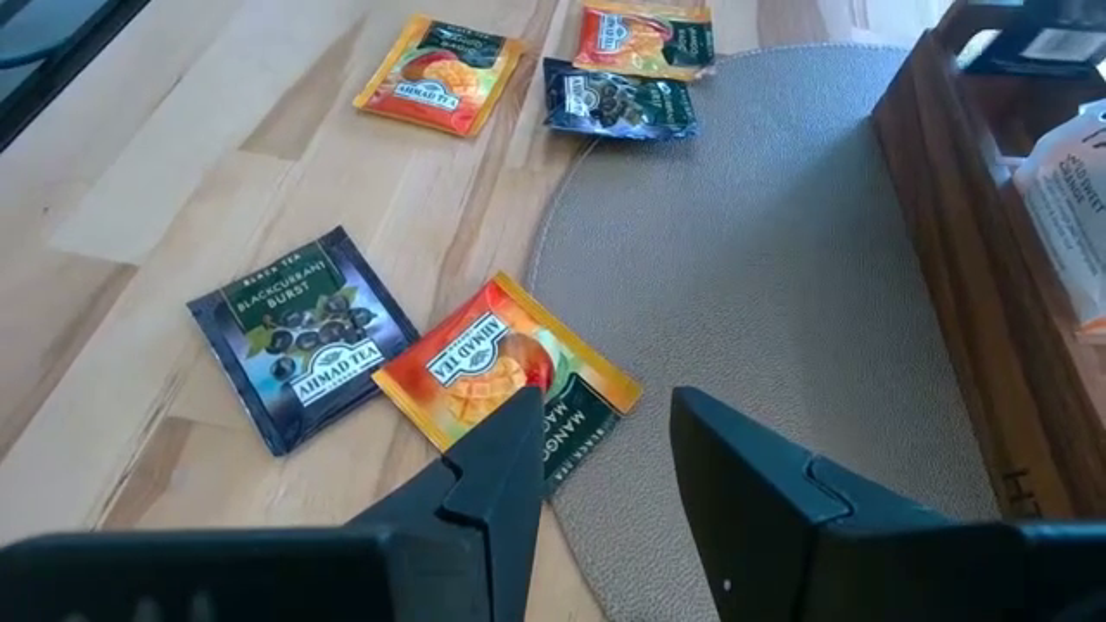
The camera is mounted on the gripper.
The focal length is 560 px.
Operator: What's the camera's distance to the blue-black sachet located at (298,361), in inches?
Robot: About 8.1 in.
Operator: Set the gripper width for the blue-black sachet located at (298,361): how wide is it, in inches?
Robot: I'd say 2.5 in.
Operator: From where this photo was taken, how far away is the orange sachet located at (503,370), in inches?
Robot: Roughly 8.1 in from the viewpoint.
